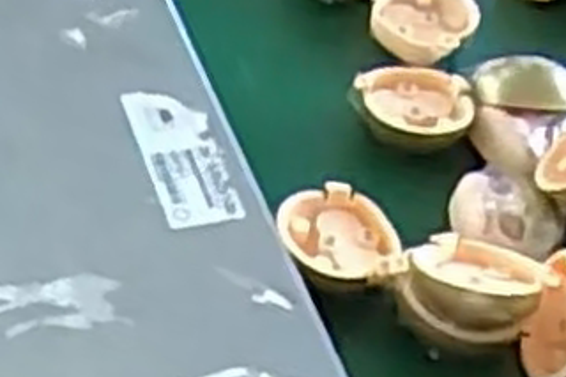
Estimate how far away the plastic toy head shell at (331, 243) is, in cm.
51.2
